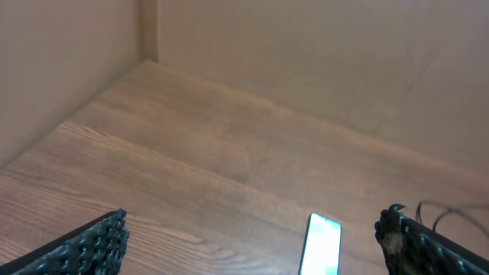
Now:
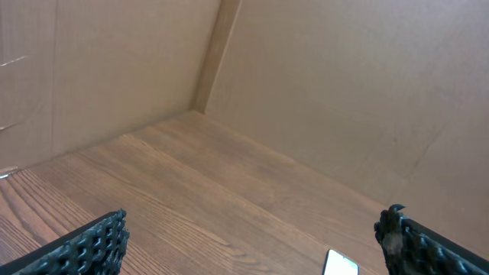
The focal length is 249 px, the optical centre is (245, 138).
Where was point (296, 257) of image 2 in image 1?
[276, 233]
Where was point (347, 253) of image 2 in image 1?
[330, 211]
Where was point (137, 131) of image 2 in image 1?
[77, 113]
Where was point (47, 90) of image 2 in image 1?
out of view
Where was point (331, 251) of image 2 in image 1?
[314, 215]
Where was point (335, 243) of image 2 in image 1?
[318, 202]
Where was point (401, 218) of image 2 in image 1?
on the gripper
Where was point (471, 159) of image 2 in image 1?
[474, 78]
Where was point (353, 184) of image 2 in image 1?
[339, 119]
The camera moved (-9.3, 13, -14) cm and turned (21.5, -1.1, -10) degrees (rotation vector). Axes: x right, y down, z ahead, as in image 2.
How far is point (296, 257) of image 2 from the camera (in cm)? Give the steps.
Same point in image 1: (276, 233)
Lens distortion: small
Corrected for the turn = (276, 233) rotated by (-21.5, 1.1, 10) degrees = (259, 371)
Parallax in y = 371 - 257 = 114 px
Pixels from centre = 371 - 138 = 233 px
Depth = (focal length * move down - pixels from centre * move ahead) / parallax = (249 * 13 - 233 * (-14)) / 114 = (3237 - (-3262)) / 114 = 6499 / 114 = 57.0 cm
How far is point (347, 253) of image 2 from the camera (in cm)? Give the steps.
Same point in image 1: (330, 211)
Lens distortion: small
Corrected for the turn = (330, 211) rotated by (-21.5, 1.1, 10) degrees = (329, 351)
Parallax in y = 351 - 253 = 98 px
Pixels from centre = 351 - 138 = 213 px
Depth = (focal length * move down - pixels from centre * move ahead) / parallax = (249 * 13 - 213 * (-14)) / 98 = (3237 - (-2982)) / 98 = 6219 / 98 = 63.5 cm
